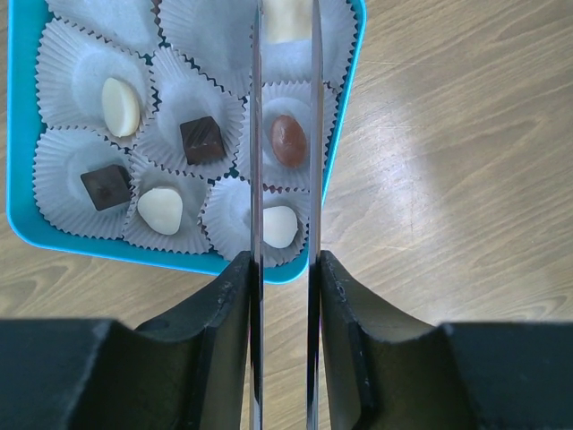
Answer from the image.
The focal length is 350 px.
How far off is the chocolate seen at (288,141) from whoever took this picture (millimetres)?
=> about 241 mm
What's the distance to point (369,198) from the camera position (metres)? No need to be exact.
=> about 0.28 m
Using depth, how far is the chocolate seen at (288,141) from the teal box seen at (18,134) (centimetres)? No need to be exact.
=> about 16 cm
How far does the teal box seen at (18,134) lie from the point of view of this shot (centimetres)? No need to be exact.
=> about 20 cm
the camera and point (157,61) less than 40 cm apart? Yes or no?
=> yes
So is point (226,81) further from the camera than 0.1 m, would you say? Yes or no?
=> yes
